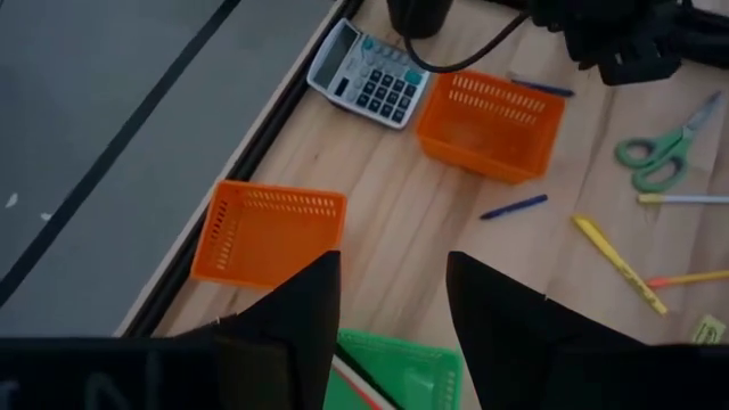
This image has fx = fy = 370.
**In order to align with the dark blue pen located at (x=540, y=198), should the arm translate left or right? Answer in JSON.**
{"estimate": "right"}

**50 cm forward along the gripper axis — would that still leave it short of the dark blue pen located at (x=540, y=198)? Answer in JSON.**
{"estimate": false}

